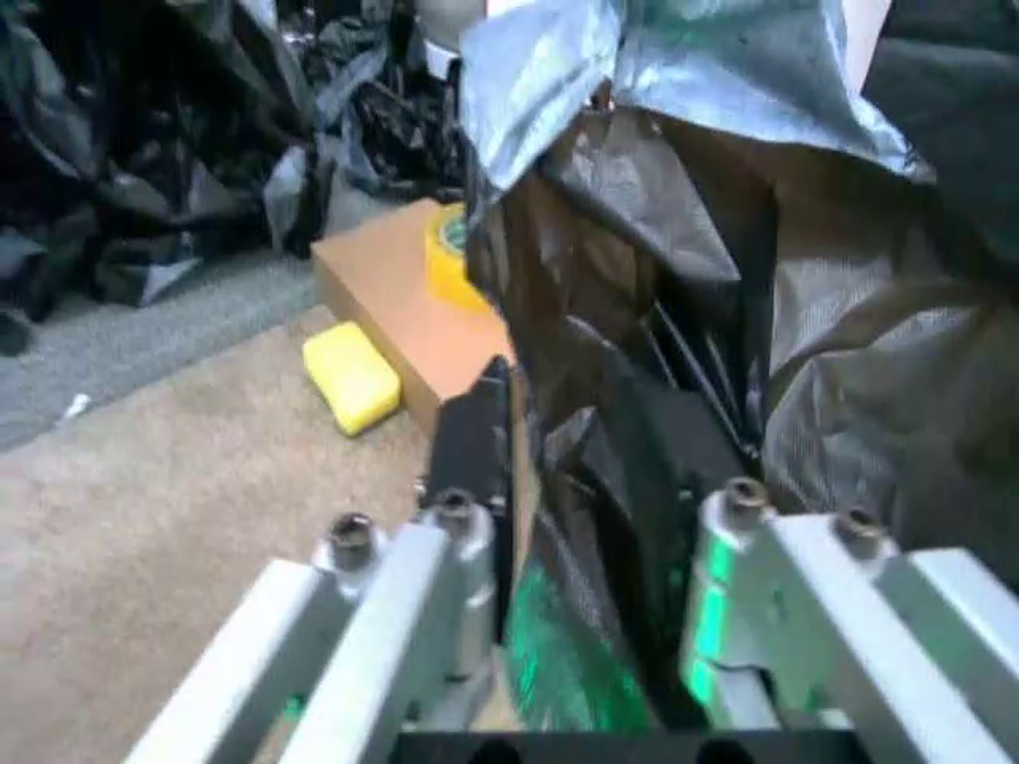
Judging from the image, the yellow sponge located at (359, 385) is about 0.109 m long.
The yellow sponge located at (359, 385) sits 0.554 m from the camera.
